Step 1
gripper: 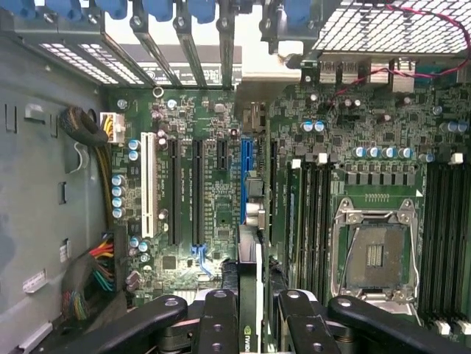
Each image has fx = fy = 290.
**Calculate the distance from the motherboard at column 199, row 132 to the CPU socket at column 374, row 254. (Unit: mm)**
188 millimetres

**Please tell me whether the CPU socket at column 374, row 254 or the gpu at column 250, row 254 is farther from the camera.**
the CPU socket

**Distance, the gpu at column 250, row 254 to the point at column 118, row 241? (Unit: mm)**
141 millimetres

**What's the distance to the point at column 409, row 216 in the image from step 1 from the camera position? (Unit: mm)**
251 millimetres

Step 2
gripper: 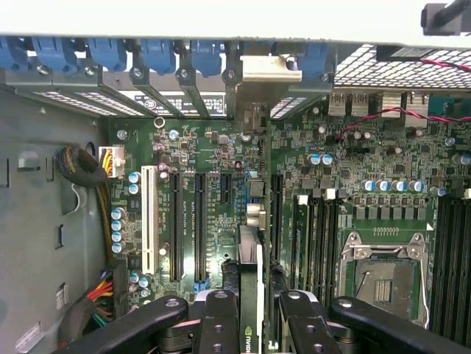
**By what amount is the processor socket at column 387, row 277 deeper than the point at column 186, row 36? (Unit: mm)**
162 millimetres

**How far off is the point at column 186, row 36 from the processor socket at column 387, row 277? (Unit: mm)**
249 millimetres

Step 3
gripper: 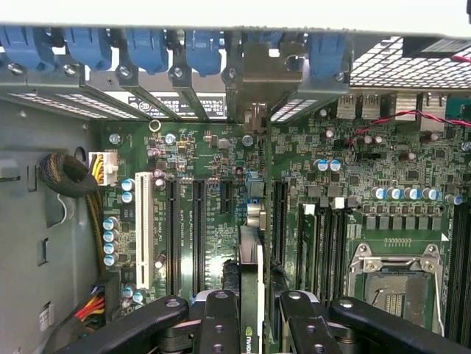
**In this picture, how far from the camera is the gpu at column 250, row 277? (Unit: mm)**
131 millimetres

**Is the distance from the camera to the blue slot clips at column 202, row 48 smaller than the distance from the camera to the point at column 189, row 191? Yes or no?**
yes

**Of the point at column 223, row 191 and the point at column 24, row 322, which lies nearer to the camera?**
the point at column 24, row 322

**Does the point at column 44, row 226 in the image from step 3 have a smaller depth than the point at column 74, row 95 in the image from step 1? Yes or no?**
yes

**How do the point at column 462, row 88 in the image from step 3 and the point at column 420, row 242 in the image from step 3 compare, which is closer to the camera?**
the point at column 462, row 88 in the image from step 3

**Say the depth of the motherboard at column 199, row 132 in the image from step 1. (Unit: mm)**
245 millimetres

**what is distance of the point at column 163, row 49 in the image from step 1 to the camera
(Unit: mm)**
159 millimetres

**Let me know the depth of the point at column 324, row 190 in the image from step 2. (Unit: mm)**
230 millimetres

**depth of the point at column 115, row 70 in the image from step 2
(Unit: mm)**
119 millimetres

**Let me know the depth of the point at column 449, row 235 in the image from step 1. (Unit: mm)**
254 millimetres

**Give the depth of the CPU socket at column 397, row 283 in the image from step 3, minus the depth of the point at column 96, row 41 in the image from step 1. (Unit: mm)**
87 millimetres

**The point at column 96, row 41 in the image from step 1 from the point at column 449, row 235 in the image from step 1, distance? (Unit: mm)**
306 millimetres

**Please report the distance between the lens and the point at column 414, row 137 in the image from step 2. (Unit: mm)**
238 millimetres

